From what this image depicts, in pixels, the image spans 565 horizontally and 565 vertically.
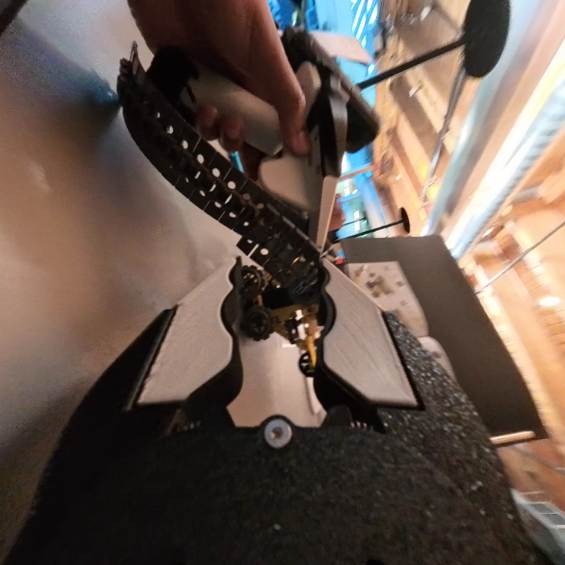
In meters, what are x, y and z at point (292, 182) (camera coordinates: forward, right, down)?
(0.170, 0.007, -0.072)

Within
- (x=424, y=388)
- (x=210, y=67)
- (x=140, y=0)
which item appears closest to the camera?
(x=424, y=388)

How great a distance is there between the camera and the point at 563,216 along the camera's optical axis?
2663 mm

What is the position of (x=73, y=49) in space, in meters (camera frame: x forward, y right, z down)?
(0.146, -0.129, -0.143)

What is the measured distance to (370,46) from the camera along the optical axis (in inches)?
179.65

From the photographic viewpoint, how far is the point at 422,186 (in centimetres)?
477.6

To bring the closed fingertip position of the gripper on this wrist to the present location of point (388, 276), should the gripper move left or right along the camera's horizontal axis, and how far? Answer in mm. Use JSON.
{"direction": "right", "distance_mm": 246}

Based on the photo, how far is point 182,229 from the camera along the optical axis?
0.681ft

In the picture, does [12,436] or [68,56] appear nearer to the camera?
[12,436]

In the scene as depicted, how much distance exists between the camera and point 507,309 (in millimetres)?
3572

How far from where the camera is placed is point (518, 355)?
3.574 meters

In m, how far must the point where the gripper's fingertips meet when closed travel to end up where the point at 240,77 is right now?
0.130

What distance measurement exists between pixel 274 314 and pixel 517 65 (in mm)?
3207

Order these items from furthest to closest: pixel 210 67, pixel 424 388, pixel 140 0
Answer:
pixel 210 67, pixel 140 0, pixel 424 388

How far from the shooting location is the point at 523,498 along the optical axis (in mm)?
3850

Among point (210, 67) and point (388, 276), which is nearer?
point (210, 67)

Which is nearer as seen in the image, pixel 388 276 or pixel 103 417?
pixel 103 417

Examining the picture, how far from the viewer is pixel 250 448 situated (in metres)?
0.049

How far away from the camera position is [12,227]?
97 mm

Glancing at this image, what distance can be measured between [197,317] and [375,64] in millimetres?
6675

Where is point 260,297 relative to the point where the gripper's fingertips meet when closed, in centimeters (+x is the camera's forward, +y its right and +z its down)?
(13.2, -2.6, 3.3)

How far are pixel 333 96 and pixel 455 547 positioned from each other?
21.8 centimetres

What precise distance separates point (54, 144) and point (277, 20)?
8.602 feet

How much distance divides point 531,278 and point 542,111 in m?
2.360

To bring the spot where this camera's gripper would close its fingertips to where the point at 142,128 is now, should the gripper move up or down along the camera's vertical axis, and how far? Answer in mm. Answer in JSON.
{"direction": "up", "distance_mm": 74}

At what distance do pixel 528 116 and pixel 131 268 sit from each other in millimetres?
3326

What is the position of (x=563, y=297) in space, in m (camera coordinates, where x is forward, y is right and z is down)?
(2.481, 2.946, 0.159)
